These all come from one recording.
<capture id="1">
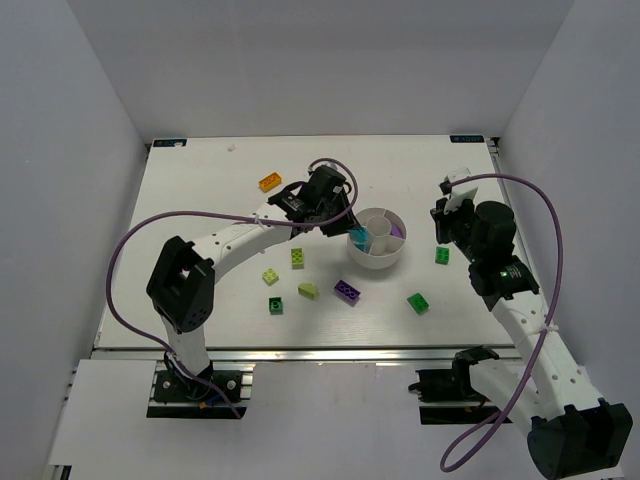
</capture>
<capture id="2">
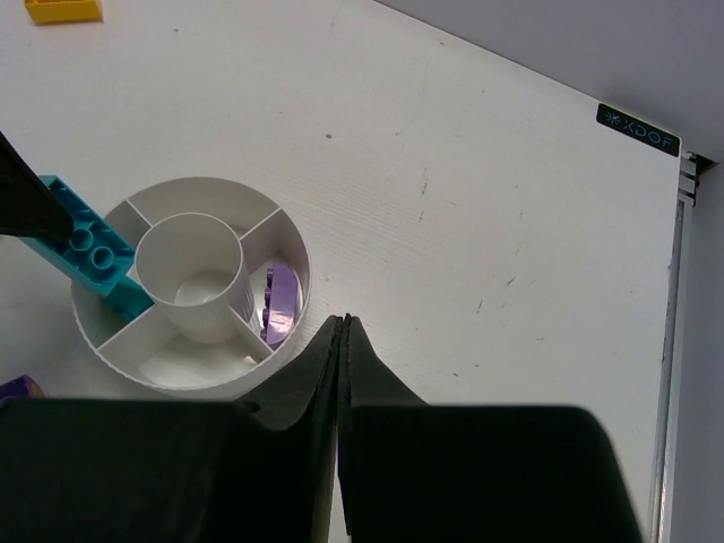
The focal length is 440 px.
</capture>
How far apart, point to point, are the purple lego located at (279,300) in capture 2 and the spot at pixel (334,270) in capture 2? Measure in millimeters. 91 millimeters.
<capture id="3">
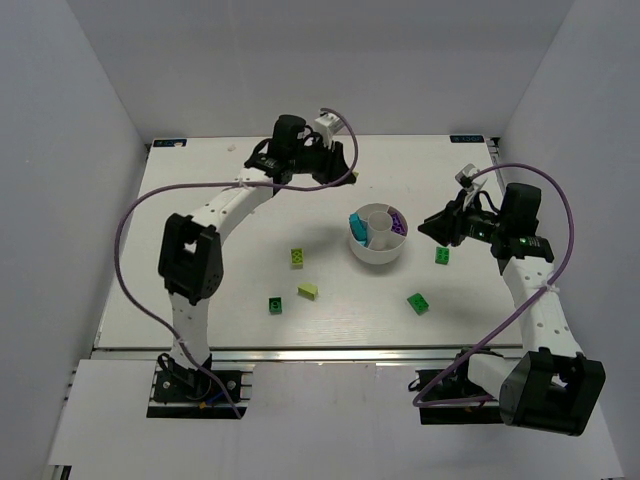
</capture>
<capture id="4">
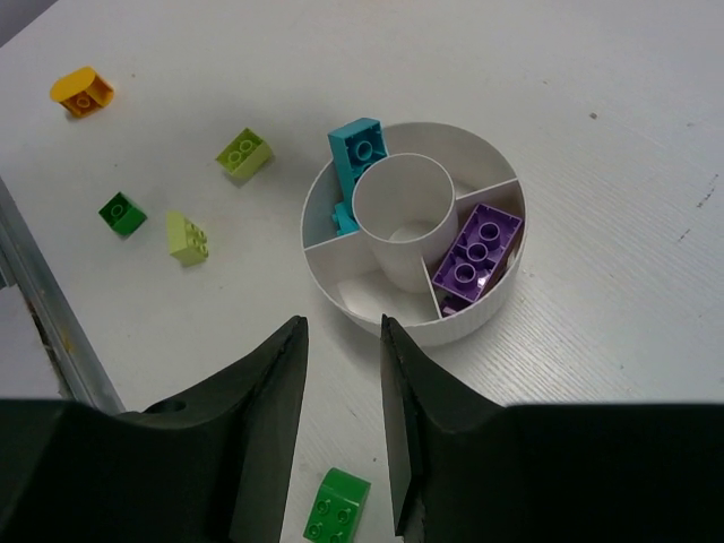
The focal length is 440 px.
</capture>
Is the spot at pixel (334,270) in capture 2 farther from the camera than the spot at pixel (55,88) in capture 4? No.
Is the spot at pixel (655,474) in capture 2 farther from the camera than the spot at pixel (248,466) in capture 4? Yes.
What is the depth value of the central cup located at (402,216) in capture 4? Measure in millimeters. 335 millimeters.
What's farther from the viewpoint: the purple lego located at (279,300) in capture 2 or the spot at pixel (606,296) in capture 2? The spot at pixel (606,296) in capture 2.
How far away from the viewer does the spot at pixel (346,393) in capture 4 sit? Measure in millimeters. 353 millimeters.
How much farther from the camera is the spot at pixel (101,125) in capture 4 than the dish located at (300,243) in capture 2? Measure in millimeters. 223 millimeters.
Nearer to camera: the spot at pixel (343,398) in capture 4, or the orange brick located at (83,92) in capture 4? The spot at pixel (343,398) in capture 4.
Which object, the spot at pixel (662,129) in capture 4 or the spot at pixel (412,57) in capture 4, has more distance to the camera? The spot at pixel (412,57) in capture 4.
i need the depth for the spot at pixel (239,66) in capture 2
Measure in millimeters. 472 millimeters.
